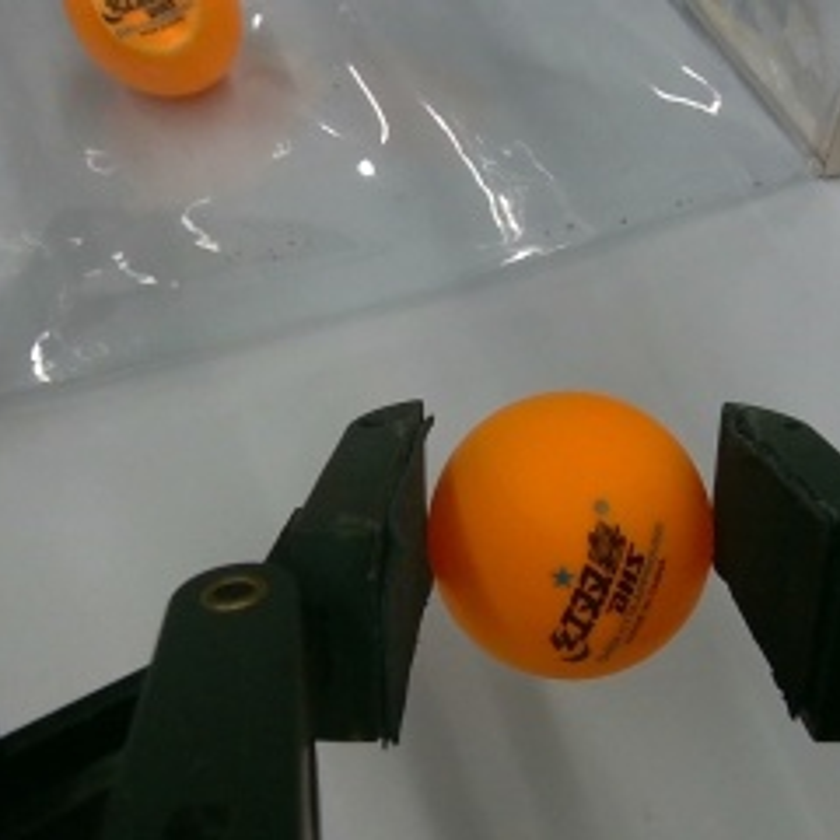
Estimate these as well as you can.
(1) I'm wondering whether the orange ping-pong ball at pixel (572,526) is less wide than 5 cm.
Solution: yep
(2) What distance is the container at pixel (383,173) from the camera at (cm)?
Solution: 19.9 cm
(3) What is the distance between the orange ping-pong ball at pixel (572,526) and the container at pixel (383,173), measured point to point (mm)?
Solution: 150 mm
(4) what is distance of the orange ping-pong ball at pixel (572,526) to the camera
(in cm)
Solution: 7.6 cm
